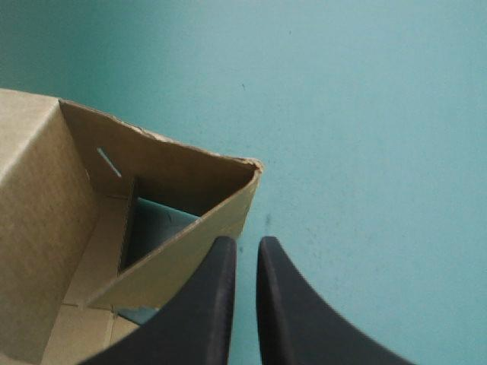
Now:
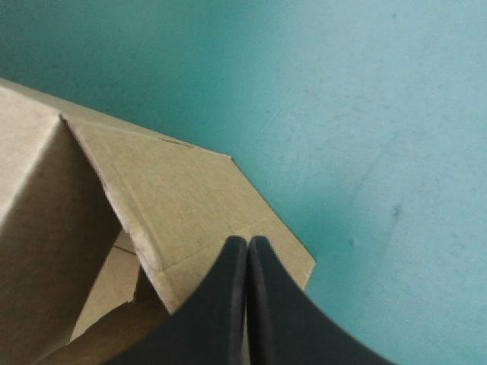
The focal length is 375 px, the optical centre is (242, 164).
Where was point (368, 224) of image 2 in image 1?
[251, 232]
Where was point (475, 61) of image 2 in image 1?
[296, 115]
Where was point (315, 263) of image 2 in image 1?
hidden
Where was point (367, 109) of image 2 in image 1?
[236, 151]
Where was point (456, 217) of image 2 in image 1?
[306, 216]
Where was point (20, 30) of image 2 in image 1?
out of view
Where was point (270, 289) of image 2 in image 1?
on the gripper
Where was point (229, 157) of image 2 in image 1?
hidden
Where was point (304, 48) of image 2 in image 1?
[184, 114]
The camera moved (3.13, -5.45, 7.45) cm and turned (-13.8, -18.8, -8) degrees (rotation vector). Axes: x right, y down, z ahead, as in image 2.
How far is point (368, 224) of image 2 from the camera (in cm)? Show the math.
Same point in image 1: (251, 232)
Lens distortion: small
Corrected for the turn = (251, 232) rotated by (13.8, 18.8, 8) degrees = (375, 151)
Disparity in y = 151 − 224 = -73 px
Pixels from centre = 151 − 164 = -13 px
Depth = (focal length × move down − pixels from centre × move ahead) / disparity = (375 × (-5.45) − (-13) × 7.45) / (-73) = (-2043.75 − (-96.85)) / (-73) = -1946.9 / (-73) = 26.7 cm
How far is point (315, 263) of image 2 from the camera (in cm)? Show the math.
Same point in image 1: hidden, so can't triangulate
Depth by eye ≈ 27.5 cm
